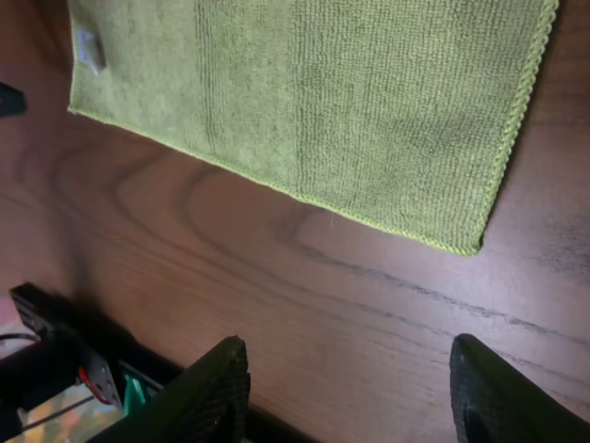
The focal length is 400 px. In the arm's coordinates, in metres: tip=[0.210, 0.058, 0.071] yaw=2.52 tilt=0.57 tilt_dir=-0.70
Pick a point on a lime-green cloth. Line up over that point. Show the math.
Lime-green cloth: pixel (352, 99)
Where the gripper would land: (459, 239)
Gap right in the image ≈ -0.053 m
Gap up in the image ≈ 0.052 m
Image right, in the arm's axes = (cos(yaw), sin(yaw)) = (cos(2.52), sin(2.52)) = (-0.813, 0.582)
Image up, in the arm's axes = (-sin(yaw), cos(yaw)) = (-0.582, -0.813)
Move = gap right × image right + gap up × image up = -0.053 × (-0.813, 0.582) + 0.052 × (-0.582, -0.813) = (0.013, -0.073) m
New position = tip + move = (0.210, 0.058) + (0.013, -0.073) = (0.223, -0.015) m
Length of the move = √(0.013² + (-0.073)²) = 0.074 m
Lined up already (within 0.02 m)? 0.074 ≥ 0.02, so no
